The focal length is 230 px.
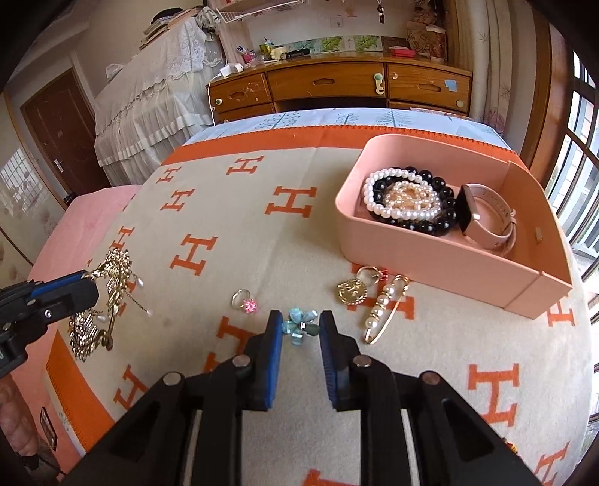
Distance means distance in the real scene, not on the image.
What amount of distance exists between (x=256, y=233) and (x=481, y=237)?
0.194 meters

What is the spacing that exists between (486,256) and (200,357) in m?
0.196

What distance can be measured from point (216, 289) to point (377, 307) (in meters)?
0.124

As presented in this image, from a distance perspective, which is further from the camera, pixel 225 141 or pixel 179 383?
pixel 225 141

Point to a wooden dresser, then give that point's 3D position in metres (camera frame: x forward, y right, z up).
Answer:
[337,90], at (0.733, 0.149, 0.674)

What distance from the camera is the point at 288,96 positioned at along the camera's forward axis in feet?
2.690

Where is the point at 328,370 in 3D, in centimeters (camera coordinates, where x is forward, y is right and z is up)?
(8.1, 1.1, -4.4)

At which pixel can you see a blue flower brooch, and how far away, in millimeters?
(301,325), 118 millimeters

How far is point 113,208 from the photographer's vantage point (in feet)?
2.172

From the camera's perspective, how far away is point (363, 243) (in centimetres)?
14.2

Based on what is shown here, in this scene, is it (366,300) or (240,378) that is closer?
(240,378)

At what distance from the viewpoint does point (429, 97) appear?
606mm

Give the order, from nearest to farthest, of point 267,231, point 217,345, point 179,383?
1. point 179,383
2. point 217,345
3. point 267,231

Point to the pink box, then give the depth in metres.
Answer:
(442,262), 0.119 metres

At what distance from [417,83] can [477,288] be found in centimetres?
87.6

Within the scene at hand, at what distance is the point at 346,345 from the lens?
9.2cm

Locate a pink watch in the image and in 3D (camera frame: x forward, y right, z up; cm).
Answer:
(487,217), at (16.0, 17.6, 3.8)

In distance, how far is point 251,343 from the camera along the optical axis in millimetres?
94

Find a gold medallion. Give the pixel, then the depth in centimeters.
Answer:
(352, 292), 14.9 centimeters

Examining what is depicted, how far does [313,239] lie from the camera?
188mm

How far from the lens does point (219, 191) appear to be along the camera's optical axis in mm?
264

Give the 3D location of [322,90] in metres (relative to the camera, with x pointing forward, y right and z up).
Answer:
(0.755, 0.092, 0.686)

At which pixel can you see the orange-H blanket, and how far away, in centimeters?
(224, 209), 23.8 centimeters
